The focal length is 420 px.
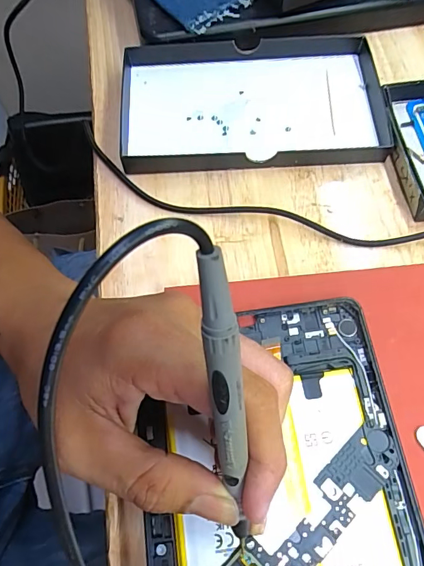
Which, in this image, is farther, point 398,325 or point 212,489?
point 398,325

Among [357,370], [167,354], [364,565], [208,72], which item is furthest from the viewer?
[208,72]

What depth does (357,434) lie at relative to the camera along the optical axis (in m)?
0.20

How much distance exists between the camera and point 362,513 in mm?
184

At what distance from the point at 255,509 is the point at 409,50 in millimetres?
342

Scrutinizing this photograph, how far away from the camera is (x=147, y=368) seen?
0.14m

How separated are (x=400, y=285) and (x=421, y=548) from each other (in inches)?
5.16

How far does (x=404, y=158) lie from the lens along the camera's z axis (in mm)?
268

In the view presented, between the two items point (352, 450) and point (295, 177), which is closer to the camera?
point (352, 450)

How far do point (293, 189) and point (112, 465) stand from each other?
20.4cm

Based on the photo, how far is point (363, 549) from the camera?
0.18 meters

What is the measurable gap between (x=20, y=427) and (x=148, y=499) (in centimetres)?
27.4

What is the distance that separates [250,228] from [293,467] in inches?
5.61

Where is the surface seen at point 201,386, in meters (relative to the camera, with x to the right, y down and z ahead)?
(-0.003, 0.033, 0.135)

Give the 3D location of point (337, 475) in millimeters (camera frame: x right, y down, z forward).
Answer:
(58, 90, 191)

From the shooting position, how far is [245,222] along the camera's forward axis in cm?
26.9

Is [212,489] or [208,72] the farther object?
[208,72]

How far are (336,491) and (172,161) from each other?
0.21m

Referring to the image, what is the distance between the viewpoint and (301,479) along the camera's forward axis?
0.19 m

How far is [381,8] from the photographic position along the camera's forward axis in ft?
1.06

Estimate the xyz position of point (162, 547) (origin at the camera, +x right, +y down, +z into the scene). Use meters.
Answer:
(-0.022, 0.118, 0.184)

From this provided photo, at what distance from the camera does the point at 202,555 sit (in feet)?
0.60

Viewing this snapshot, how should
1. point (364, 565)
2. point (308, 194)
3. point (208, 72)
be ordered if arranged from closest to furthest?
1. point (364, 565)
2. point (308, 194)
3. point (208, 72)
